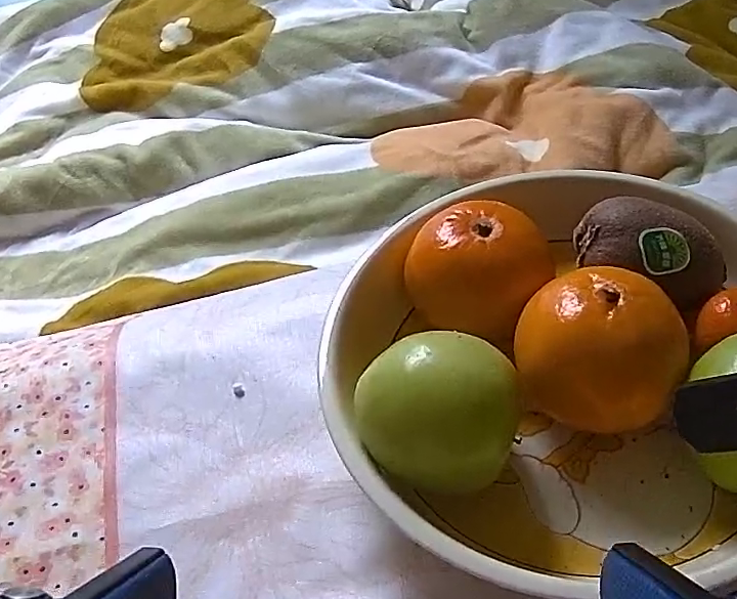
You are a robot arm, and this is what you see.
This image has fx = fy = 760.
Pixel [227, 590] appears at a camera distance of 9.7 inches.
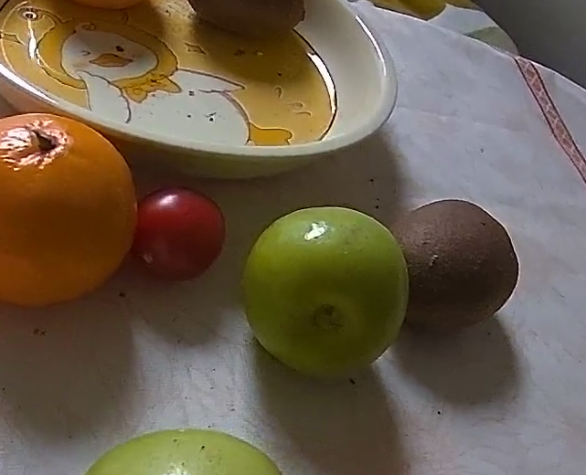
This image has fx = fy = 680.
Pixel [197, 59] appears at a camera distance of 12.2 inches.
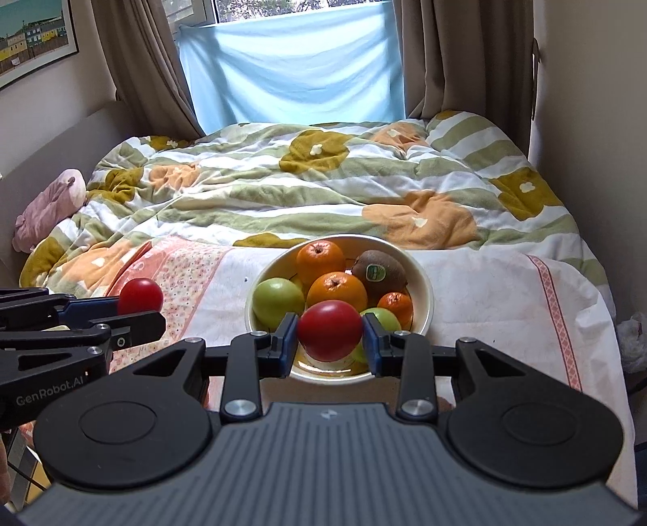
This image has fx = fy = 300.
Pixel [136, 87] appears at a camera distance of 48.1 inches.
